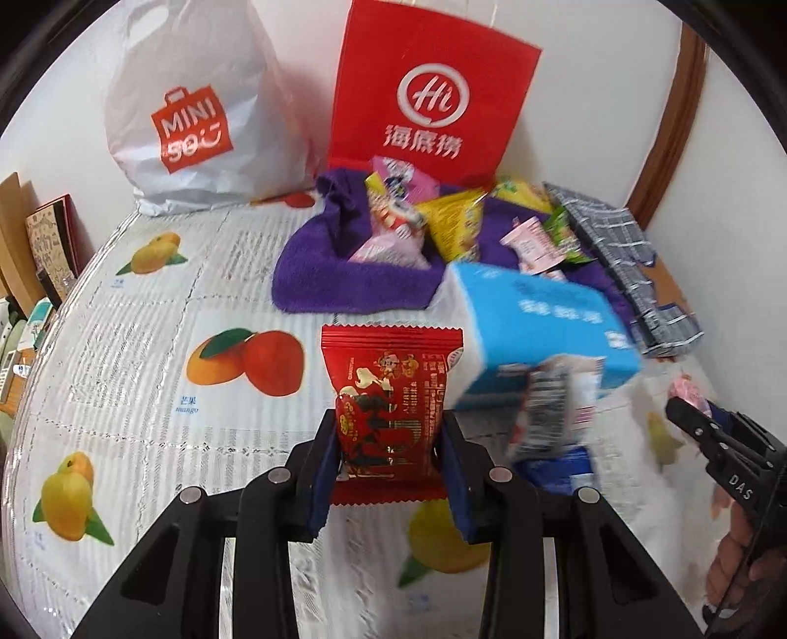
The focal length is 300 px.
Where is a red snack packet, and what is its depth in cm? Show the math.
Pixel: (386, 373)
Endpoints: (389, 479), (392, 326)
Size in the image = sqrt((392 - 389)^2 + (479 - 326)^2) = 153 px
Real size ≈ 5.6 cm
Distance = focal length * real size / size in the image = 300 * 5.6 / 153 = 11.0 cm
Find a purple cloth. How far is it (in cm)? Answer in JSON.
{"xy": [315, 278], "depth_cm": 20.6}
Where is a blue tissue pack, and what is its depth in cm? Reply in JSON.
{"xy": [517, 320], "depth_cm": 16.7}
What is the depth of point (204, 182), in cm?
26.3
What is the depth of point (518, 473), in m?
0.166
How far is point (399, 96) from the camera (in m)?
0.264
